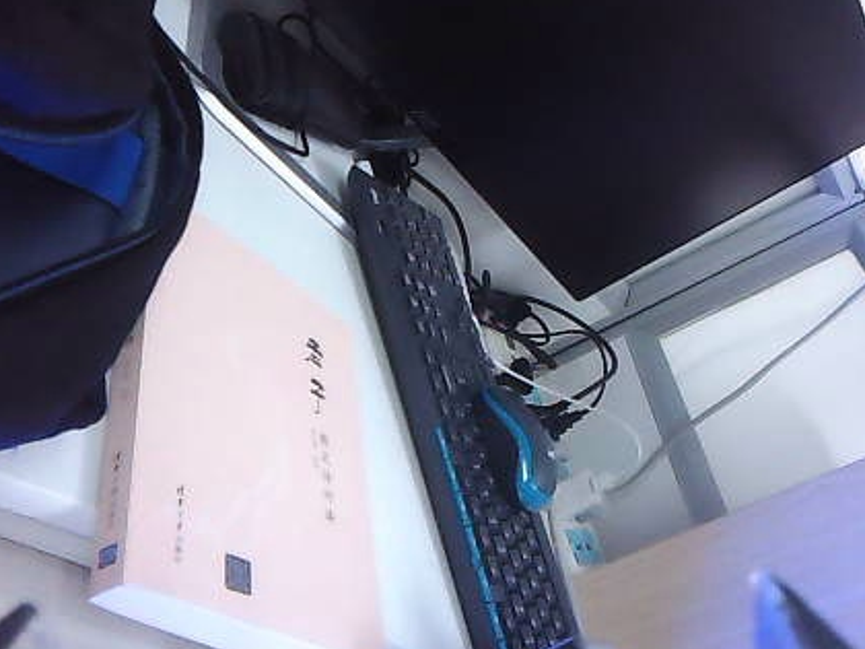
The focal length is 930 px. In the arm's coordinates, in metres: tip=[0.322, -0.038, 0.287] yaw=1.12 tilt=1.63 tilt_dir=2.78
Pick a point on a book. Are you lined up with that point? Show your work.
Book: pixel (237, 464)
Where the gripper would land if lowered straight down: below the image
Offset right in the image: about 0.097 m
Offset up in the image: about 0.276 m
Image right, in the arm's axes = (cos(yaw), sin(yaw)) = (cos(1.12), sin(1.12)) = (0.436, 0.900)
Image up, in the arm's axes = (-sin(yaw), cos(yaw)) = (-0.900, 0.436)
Move = offset right * image right + offset up * image up = 0.097 * (0.436, 0.900) + 0.276 * (-0.900, 0.436) = (-0.206, 0.208) m
New position = tip + move = (0.322, -0.038) + (-0.206, 0.208) = (0.116, 0.170) m
Distance to move = sqrt((-0.206)^2 + 0.208^2) = 0.293 m
Lined up (within 0.02 m)? 0.293 >= 0.02, so no
